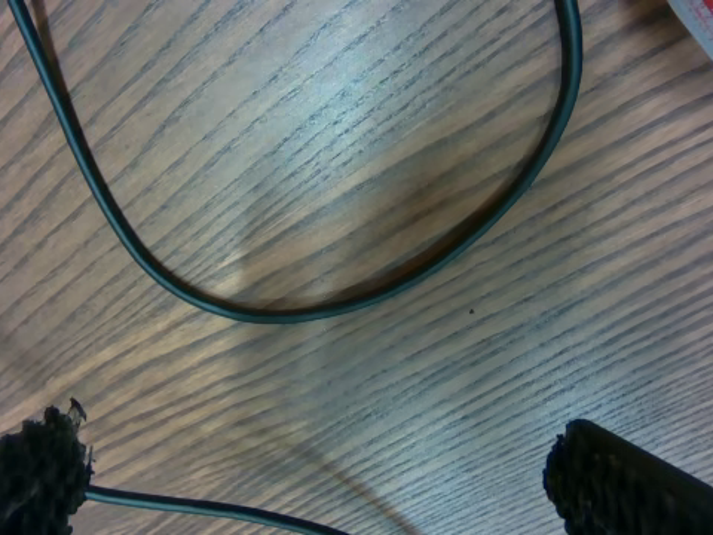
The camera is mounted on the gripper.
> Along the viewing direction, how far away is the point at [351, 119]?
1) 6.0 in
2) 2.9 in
1) 6.0 in
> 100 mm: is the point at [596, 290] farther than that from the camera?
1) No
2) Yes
2) Yes
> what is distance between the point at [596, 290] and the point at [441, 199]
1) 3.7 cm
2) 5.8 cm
2) 5.8 cm
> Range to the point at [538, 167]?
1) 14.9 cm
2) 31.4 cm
1) 14.9 cm
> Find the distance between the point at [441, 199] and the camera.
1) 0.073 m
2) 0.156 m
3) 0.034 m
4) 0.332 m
2) 0.156 m
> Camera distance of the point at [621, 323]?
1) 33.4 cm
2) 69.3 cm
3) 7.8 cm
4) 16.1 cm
4) 16.1 cm
